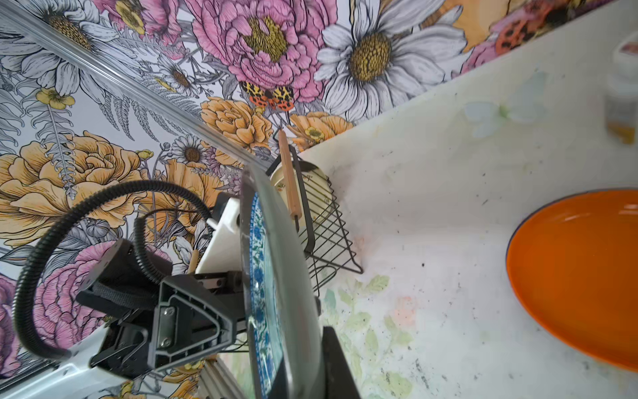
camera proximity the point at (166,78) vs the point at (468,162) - the point at (468,162)
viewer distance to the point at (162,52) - 23.8 inches
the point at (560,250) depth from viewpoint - 9.9 inches
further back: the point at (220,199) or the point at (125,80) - the point at (125,80)
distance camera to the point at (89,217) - 24.7 inches
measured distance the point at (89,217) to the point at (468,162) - 37.2 inches
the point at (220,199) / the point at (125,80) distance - 30.7 inches
